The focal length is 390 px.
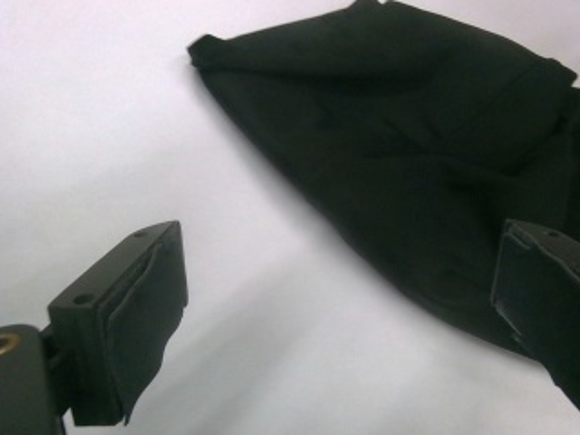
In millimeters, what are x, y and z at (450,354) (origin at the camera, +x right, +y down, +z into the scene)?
(62, 53, 150)

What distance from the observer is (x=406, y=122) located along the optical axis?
206 millimetres

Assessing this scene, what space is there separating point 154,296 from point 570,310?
0.08 metres

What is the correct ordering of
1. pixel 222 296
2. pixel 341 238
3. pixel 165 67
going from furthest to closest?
pixel 165 67 > pixel 341 238 > pixel 222 296

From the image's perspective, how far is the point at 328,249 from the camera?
0.545 ft

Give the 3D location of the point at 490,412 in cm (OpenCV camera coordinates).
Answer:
(7.3, 7.1, 14.0)

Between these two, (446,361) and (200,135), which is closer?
(446,361)

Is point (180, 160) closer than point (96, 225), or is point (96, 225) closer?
point (96, 225)

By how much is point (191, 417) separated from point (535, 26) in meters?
0.38

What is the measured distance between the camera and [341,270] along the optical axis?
0.16m

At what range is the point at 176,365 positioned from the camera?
131mm

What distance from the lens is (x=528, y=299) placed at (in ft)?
0.26

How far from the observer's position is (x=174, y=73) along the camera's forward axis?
0.21 meters

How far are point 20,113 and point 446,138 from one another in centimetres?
20.3

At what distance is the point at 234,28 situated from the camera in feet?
0.79

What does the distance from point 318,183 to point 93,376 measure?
0.13m

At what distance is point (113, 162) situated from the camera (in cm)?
17.1
